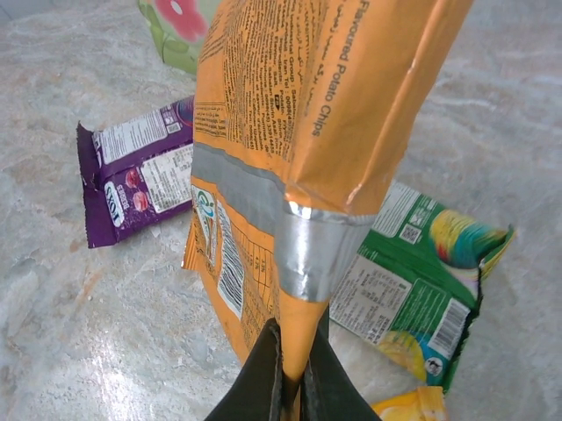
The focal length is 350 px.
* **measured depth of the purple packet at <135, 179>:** 29.7 centimeters
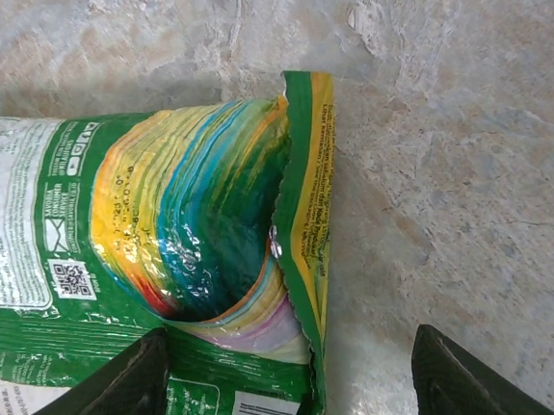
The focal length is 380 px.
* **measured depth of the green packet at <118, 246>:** 8.7 centimeters
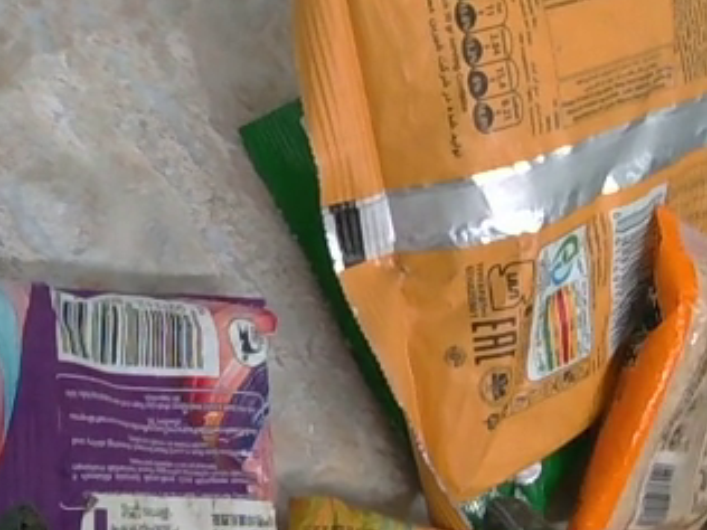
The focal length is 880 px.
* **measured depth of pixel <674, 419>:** 26.1 centimeters
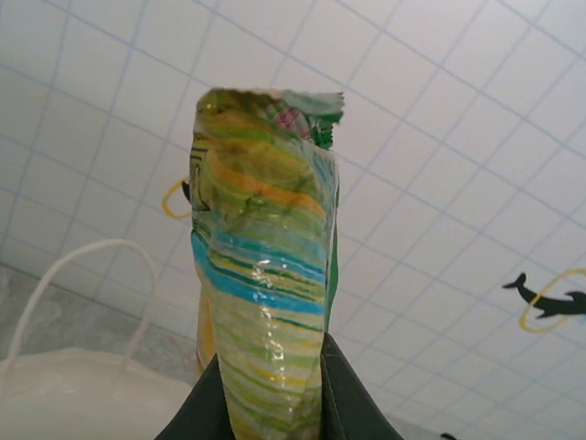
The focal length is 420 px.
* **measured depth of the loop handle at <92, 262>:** 60.0 centimeters
